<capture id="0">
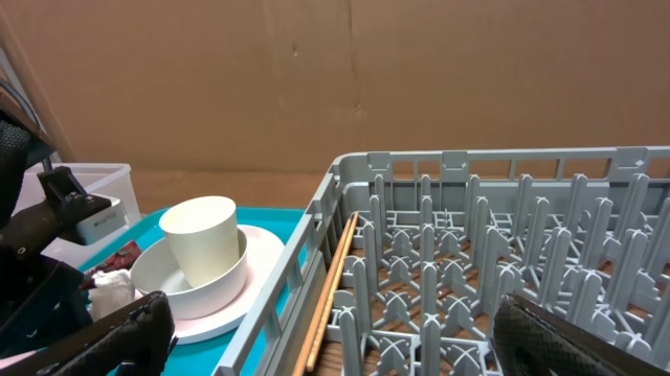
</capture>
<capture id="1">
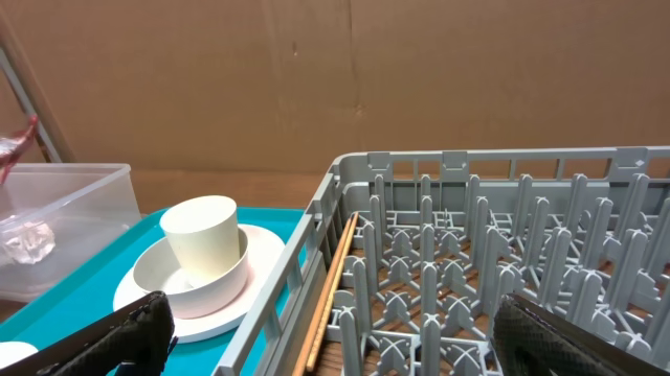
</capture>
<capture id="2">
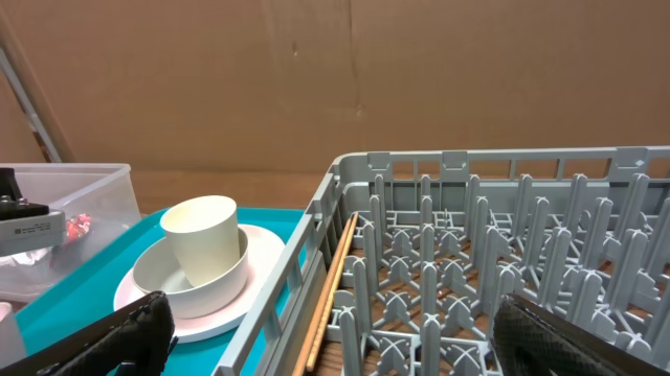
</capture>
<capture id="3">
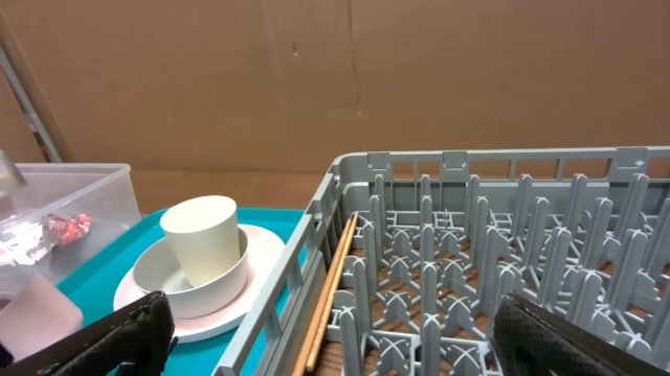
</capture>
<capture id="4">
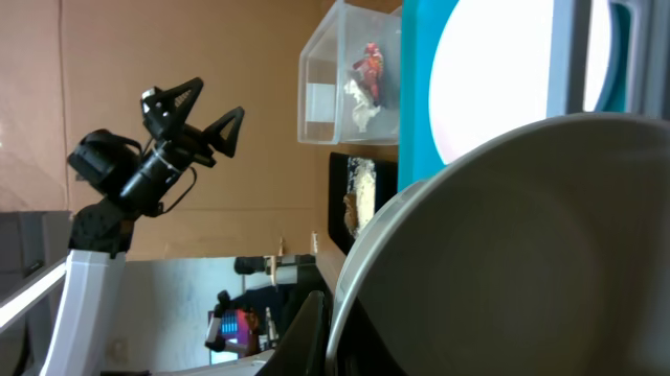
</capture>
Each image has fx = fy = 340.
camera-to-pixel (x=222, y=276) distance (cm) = 398.0
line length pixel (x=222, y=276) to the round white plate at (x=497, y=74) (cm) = 412.0
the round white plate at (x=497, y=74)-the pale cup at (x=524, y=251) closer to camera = pale cup
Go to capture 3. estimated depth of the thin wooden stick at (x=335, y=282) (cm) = 34.3
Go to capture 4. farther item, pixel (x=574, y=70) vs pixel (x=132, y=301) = pixel (x=132, y=301)
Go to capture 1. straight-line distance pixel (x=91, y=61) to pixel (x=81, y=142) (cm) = 22.4
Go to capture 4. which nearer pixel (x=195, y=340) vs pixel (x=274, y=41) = pixel (x=274, y=41)
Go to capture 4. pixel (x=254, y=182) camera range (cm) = 104.9
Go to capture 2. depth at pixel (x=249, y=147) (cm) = 69.1
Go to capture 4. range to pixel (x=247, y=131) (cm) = 102.6
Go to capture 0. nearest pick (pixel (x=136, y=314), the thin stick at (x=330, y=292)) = pixel (x=136, y=314)
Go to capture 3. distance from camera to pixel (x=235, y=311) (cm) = 33.3
